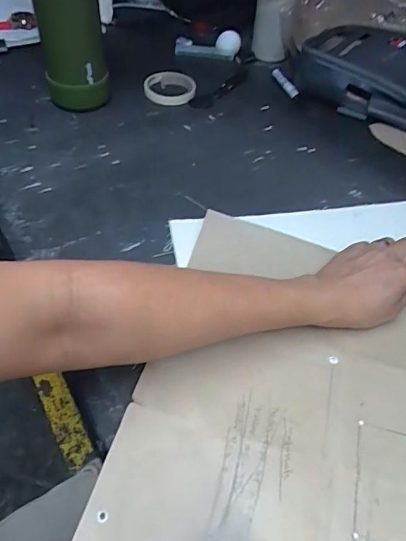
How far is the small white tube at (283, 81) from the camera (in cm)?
77.7
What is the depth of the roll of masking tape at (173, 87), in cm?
69.9
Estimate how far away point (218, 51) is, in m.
0.779
